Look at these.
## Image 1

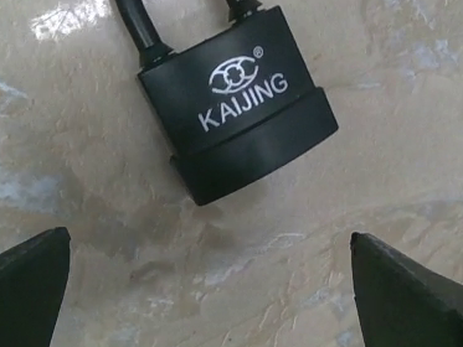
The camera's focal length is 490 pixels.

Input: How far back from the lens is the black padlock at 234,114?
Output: Around 154 mm
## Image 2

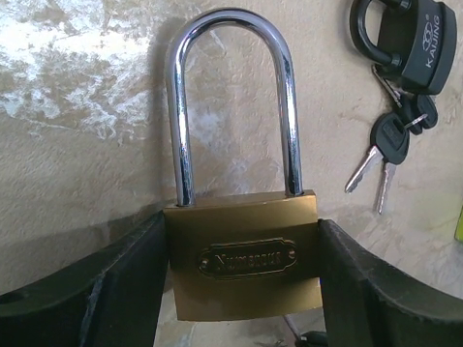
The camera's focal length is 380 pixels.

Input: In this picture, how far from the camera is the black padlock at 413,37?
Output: Around 207 mm
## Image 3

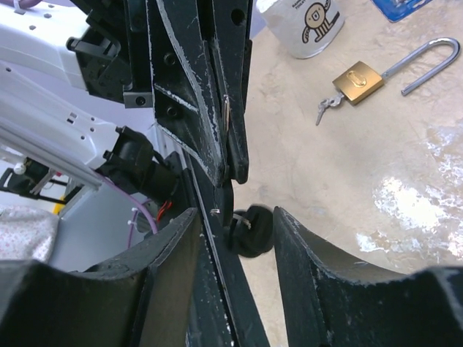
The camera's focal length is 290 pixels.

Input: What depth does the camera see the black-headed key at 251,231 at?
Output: Around 163 mm
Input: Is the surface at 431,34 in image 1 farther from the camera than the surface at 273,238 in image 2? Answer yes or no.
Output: Yes
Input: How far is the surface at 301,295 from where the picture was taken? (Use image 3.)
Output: Around 77 mm
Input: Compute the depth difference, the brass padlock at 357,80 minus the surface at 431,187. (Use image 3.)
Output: Around 112 mm
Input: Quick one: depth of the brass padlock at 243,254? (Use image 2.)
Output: Around 137 mm
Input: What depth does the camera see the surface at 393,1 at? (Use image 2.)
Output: Around 207 mm
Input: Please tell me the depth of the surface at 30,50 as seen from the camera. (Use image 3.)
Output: Around 268 mm
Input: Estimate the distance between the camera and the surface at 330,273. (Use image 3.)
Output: Around 65 mm
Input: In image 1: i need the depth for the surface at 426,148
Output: Around 209 mm
